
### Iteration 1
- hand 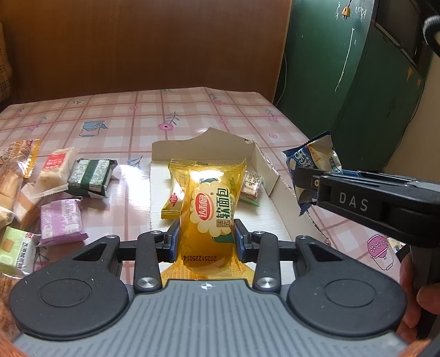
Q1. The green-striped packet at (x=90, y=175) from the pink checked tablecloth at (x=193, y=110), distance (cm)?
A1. The green-striped packet at (x=90, y=175) and the pink checked tablecloth at (x=193, y=110) are 30.0 centimetres apart.

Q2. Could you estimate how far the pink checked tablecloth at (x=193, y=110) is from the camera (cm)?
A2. The pink checked tablecloth at (x=193, y=110) has a depth from the camera of 45.7 centimetres.


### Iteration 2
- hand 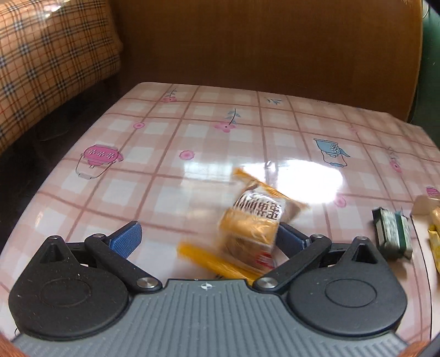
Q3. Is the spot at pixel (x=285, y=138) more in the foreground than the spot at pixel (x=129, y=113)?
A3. yep

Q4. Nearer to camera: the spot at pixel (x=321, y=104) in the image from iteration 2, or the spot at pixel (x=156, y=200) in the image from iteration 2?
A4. For the spot at pixel (x=321, y=104) in the image from iteration 2 versus the spot at pixel (x=156, y=200) in the image from iteration 2, closer to the camera is the spot at pixel (x=156, y=200) in the image from iteration 2.

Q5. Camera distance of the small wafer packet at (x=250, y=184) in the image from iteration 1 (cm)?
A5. Judging by eye, the small wafer packet at (x=250, y=184) in the image from iteration 1 is 27.2 centimetres from the camera.

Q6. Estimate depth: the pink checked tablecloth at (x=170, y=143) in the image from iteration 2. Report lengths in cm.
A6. The distance between the camera and the pink checked tablecloth at (x=170, y=143) in the image from iteration 2 comes out to 30.0 centimetres.

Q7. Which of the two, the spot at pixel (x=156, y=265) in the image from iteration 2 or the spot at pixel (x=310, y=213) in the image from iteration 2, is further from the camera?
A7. Ranking the spot at pixel (x=156, y=265) in the image from iteration 2 and the spot at pixel (x=310, y=213) in the image from iteration 2 by depth, the farther comes out as the spot at pixel (x=310, y=213) in the image from iteration 2.

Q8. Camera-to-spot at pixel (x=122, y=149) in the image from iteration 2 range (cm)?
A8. Seen from the camera, the spot at pixel (x=122, y=149) in the image from iteration 2 lies at a depth of 29.0 centimetres.

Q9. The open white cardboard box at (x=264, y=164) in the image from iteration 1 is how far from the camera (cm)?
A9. The picture puts the open white cardboard box at (x=264, y=164) in the image from iteration 1 at a depth of 28.8 centimetres.

